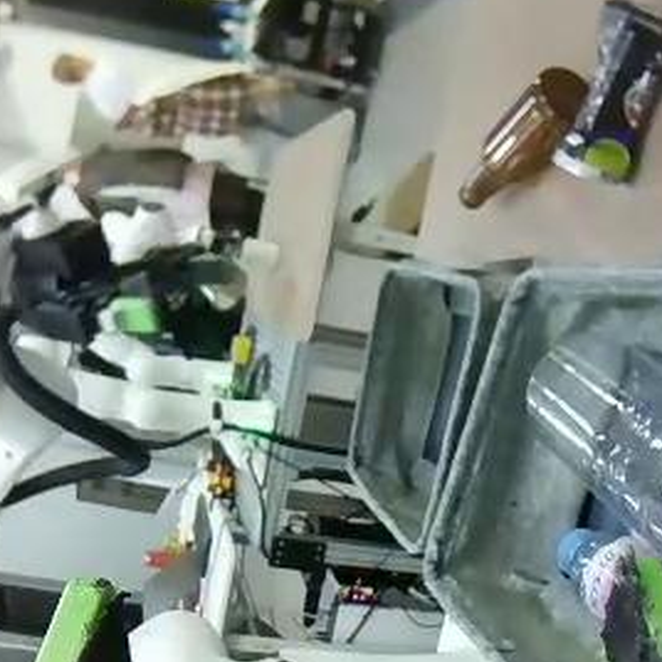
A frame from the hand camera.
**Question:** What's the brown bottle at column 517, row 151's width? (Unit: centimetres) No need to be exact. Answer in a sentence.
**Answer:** A gripper closing on the brown bottle at column 517, row 151 needs an opening of about 5cm.

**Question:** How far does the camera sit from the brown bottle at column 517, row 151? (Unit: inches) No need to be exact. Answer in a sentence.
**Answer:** Seen from the camera, the brown bottle at column 517, row 151 lies at a depth of 29in.

